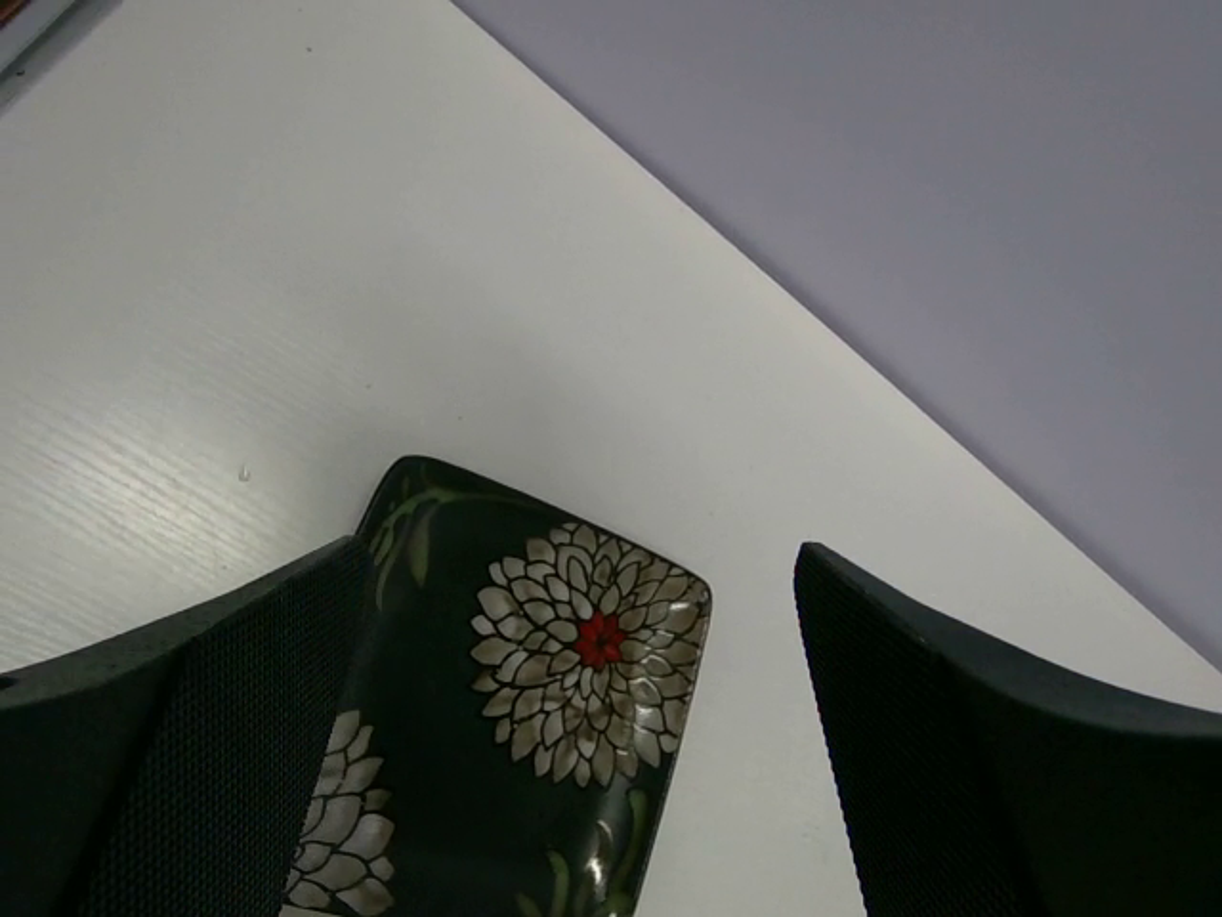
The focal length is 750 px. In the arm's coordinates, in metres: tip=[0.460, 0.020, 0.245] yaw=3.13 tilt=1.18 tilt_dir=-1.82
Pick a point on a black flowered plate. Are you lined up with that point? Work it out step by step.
Black flowered plate: at (493, 782)
Spot straight below the gripper: (351, 600)
Gap right in the picture ≈ 0.071 m
Gap up in the picture ≈ -0.082 m
Picture right, in the arm's axes = (cos(yaw), sin(yaw)) = (cos(3.13), sin(3.13)) = (-1.000, 0.012)
Picture up, in the arm's axes = (-sin(yaw), cos(yaw)) = (-0.012, -1.000)
Move = gap right · picture right + gap up · picture up = 0.071 · (-1.000, 0.012) + (-0.082) · (-0.012, -1.000) = (-0.070, 0.083) m
Target = tip + move = (0.460, 0.020) + (-0.070, 0.083) = (0.390, 0.103) m
Distance to move = √((-0.070)² + 0.083²) = 0.109 m
Lined up (within 0.02 m)? 0.109 ≥ 0.02, so no
